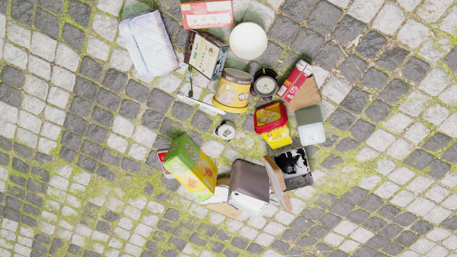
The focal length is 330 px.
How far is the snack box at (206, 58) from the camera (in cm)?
100.1
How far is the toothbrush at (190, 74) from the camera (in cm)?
107.5
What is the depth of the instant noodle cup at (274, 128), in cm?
110.6
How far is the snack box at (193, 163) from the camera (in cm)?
119.3
